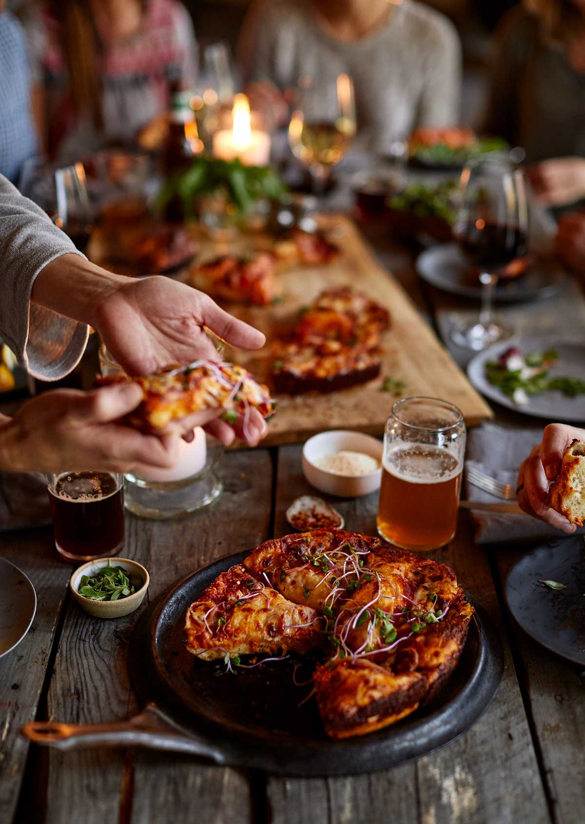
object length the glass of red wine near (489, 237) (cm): 23.3
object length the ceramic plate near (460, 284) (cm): 19.8
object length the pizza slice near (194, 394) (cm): 13.0
